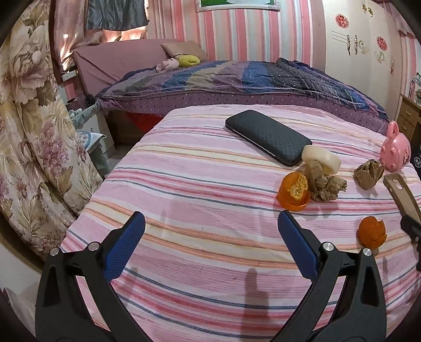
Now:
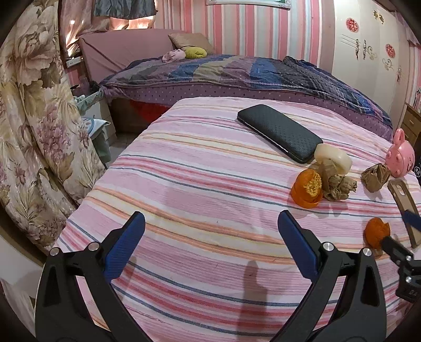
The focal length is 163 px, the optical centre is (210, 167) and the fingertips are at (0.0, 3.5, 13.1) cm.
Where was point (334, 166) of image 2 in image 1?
[319, 168]
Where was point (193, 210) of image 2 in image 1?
[180, 217]
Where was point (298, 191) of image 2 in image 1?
[283, 195]
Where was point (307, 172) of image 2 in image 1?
[292, 175]
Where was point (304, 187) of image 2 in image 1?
[288, 191]
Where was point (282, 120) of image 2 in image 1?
[270, 124]
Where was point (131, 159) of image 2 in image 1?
[124, 172]
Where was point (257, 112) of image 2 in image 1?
[245, 118]
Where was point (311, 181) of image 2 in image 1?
[298, 184]
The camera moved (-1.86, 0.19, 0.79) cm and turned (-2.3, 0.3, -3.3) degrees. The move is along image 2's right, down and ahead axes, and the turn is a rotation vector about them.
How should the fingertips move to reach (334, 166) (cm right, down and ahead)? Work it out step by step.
In image 1: (319, 168)
Lens distortion: too large to triangulate
Depth ≈ 14.9 cm
Right of the camera ≈ 14.4 cm
Down from the camera ≈ 0.0 cm
Offset = (right, down, depth) - fingertips = (14.4, 0.0, 14.9) - (0.0, 3.5, 13.1) = (14.4, -3.5, 1.8) cm
Is that point where the fingertips would close? no
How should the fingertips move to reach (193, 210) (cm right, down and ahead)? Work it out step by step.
In image 1: (180, 217)
Lens distortion: too large to triangulate
Depth ≈ 16.0 cm
Right of the camera = (x - centre x) × depth / focal length = (193 - 210) × 16.0 / 163 = -1.7 cm
Down from the camera = (y - centre y) × depth / focal length = (210 - 167) × 16.0 / 163 = 4.2 cm
Offset = (right, down, depth) - fingertips = (-1.7, 4.2, 16.0) - (0.0, 3.5, 13.1) = (-1.7, 0.7, 2.9) cm
Is that point where the fingertips would close? no
